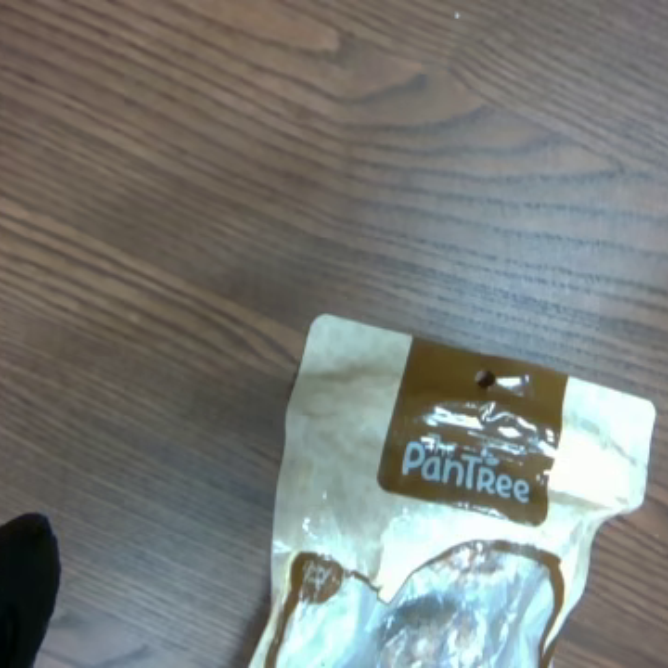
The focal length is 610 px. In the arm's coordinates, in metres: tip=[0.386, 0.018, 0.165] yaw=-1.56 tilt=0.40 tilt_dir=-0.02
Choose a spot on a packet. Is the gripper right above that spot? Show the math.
Packet: at (466, 455)
Where the gripper would land: (355, 391)
Gap right in the picture ≈ 0.046 m
Gap up in the picture ≈ -0.023 m
Picture right, in the arm's axes = (cos(yaw), sin(yaw)) = (cos(-1.56), sin(-1.56)) = (0.011, -1.000)
Picture up, in the arm's axes = (-sin(yaw), cos(yaw)) = (1.000, 0.011)
Move = gap right × picture right + gap up × picture up = 0.046 × (0.011, -1.000) + (-0.023) × (1.000, 0.011) = (-0.022, -0.046) m
New position = tip + move = (0.386, 0.018) + (-0.022, -0.046) = (0.364, -0.028) m
Length of the move = √((-0.022)² + (-0.046)²) = 0.051 m
Lined up (within 0.02 m)? 0.051 ≥ 0.02, so no
